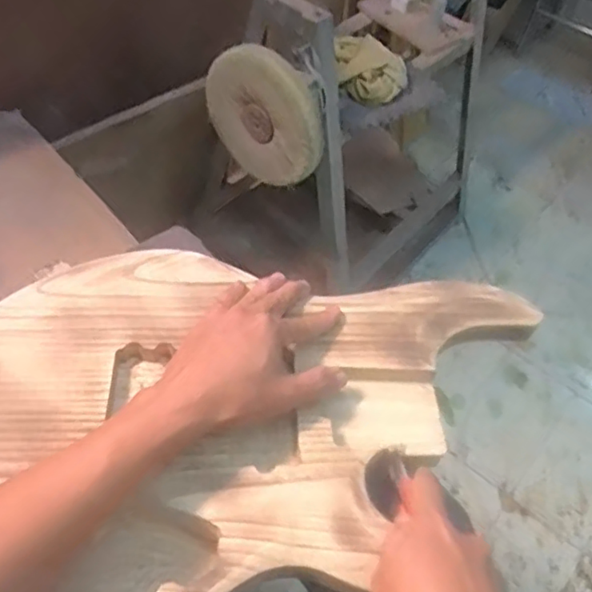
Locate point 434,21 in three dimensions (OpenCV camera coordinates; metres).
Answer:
(0.345, -0.682, 1.540)

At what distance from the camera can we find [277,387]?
0.448 m

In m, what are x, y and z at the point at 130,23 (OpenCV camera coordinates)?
(-0.351, -0.578, 1.316)

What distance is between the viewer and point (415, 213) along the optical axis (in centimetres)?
184.2

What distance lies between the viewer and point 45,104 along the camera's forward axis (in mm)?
1326

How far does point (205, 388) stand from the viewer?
428 mm

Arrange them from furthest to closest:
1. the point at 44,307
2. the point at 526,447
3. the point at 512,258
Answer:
the point at 512,258 → the point at 526,447 → the point at 44,307

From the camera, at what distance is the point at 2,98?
4.029 feet

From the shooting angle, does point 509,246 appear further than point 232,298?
Yes

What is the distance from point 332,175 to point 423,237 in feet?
2.561

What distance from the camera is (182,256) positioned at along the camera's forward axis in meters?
0.561

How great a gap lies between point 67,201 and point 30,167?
0.315 ft

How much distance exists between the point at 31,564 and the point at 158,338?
0.200m

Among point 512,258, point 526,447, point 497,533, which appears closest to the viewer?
point 497,533

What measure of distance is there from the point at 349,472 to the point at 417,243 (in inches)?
65.05

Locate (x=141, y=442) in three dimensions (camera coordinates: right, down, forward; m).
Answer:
(-0.098, 0.093, 0.393)

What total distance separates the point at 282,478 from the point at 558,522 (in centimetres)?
128.6

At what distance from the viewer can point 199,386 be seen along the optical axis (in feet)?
1.406

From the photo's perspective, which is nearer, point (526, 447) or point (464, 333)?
point (464, 333)

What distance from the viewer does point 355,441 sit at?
0.483m

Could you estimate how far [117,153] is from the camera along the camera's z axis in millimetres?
1300

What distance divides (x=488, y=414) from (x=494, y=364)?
0.517 feet

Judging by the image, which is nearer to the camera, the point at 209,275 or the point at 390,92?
the point at 209,275
